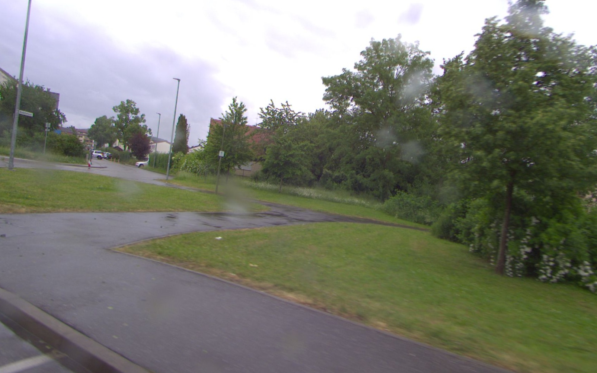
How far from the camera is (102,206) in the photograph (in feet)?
34.4

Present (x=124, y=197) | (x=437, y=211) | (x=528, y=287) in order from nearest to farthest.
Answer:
(x=528, y=287) < (x=124, y=197) < (x=437, y=211)

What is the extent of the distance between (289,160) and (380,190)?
43.3 feet

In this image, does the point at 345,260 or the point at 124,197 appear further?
the point at 124,197

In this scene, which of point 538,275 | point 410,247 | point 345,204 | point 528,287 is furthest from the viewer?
point 345,204

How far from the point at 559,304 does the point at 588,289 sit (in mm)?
2525

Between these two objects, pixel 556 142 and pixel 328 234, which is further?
pixel 328 234

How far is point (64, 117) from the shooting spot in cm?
4333

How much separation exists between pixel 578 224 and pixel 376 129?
31.8 meters

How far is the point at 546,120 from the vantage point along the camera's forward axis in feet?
23.3

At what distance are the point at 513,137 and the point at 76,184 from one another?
15.5 m

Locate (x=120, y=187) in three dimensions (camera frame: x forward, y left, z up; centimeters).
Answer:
(1707, 824, -4)

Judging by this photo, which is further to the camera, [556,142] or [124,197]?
[124,197]

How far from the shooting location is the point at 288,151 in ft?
101

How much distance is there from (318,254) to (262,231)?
294 centimetres

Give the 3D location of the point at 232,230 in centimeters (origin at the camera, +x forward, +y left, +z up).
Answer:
(1015, 181, -116)

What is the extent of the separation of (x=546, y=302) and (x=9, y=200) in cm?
1210

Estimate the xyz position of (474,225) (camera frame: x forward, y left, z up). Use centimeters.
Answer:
(1170, -562, -119)

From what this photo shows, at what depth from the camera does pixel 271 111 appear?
4883 centimetres

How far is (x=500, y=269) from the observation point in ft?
29.8

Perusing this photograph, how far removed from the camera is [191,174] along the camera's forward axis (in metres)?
34.0

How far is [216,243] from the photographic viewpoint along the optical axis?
7.53 m

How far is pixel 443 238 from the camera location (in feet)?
53.9
